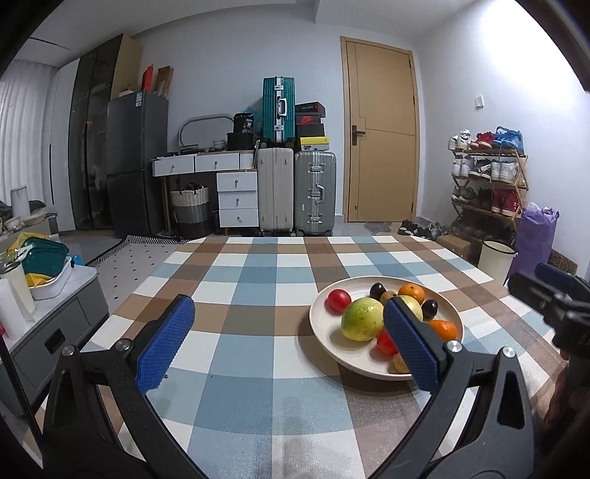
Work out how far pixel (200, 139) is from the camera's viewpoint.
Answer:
About 208 cm from the camera.
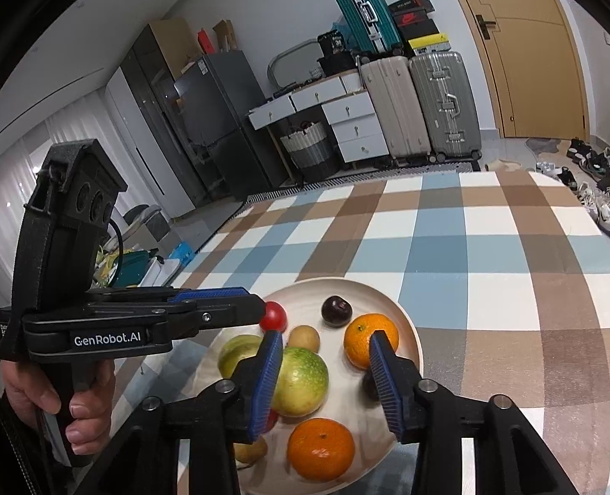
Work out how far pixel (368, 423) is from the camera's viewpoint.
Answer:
About 14 cm from the camera.
